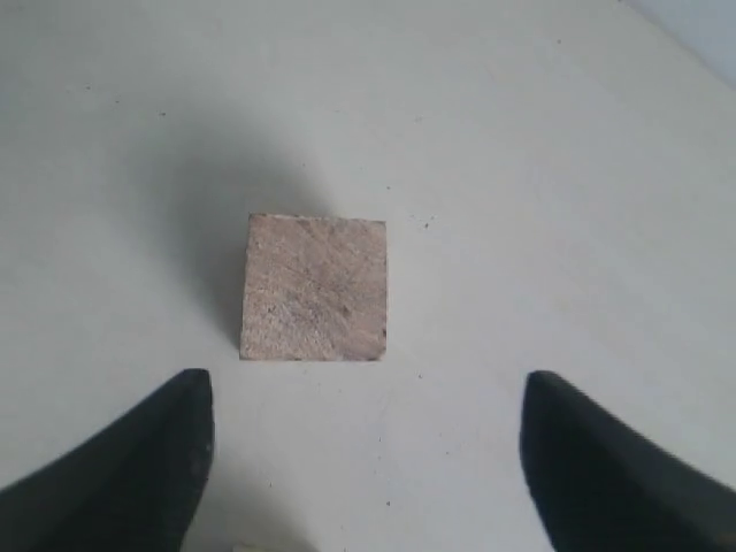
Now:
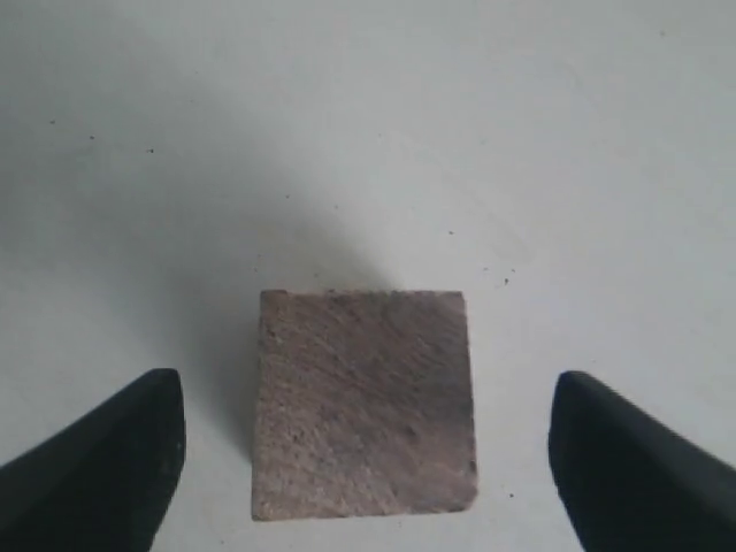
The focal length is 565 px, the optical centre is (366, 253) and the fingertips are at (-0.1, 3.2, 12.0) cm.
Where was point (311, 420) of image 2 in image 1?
[280, 299]
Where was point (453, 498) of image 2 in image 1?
[370, 352]
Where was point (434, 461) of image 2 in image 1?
[359, 328]
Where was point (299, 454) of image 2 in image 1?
[272, 320]
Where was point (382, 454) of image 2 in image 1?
[326, 323]
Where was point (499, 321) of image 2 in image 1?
[420, 253]
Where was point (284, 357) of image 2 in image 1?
[264, 258]
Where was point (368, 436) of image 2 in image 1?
[317, 311]
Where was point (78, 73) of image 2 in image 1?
[105, 50]
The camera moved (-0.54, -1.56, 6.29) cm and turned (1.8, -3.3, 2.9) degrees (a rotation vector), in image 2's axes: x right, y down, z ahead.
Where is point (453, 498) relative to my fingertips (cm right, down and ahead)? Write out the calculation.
Match in image 1: (370, 352)
Lens distortion: small
Without the rotation = (370, 352) rotated by (-1.8, 3.3, -2.9) degrees = (408, 369)
Parallax in y = 369 - 498 = -129 px
Pixels from centre = 369 - 253 = 116 px
Depth = (focal length · move down - pixels from centre · move ahead) / parallax = (565 · (-1.56) - 116 · 6.29) / (-129) = (-881.4 - 729.64) / (-129) = -1611.04 / (-129) = 12.5 cm
Right of the camera = (x - centre x) · depth / focal length = (453 - 366) · 12.5 / 565 = 1.9 cm
Down from the camera = (y - centre y) · depth / focal length = (498 - 253) · 12.5 / 565 = 5.4 cm
Offset = (right, down, depth) - fingertips = (1.9, 5.4, 12.5) - (-0.1, 3.2, 12.0) = (2.0, 2.2, 0.5) cm
Between the fingers? no
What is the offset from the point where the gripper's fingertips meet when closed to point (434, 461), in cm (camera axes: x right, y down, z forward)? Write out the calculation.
Match in image 1: (359, 328)
Lens distortion: small
Without the rotation = (359, 328) rotated by (-1.8, 3.3, -2.9) degrees = (396, 346)
Parallax in y = 346 - 461 = -115 px
Pixels from centre = 346 - 253 = 93 px
Depth = (focal length · move down - pixels from centre · move ahead) / parallax = (565 · (-1.56) - 93 · 6.29) / (-115) = (-881.4 - 584.97) / (-115) = -1466.37 / (-115) = 12.8 cm
Right of the camera = (x - centre x) · depth / focal length = (434 - 366) · 12.8 / 565 = 1.5 cm
Down from the camera = (y - centre y) · depth / focal length = (461 - 253) · 12.8 / 565 = 4.7 cm
Offset = (right, down, depth) - fingertips = (1.5, 4.7, 12.8) - (-0.1, 3.2, 12.0) = (1.6, 1.5, 0.8) cm
Between the fingers? maybe
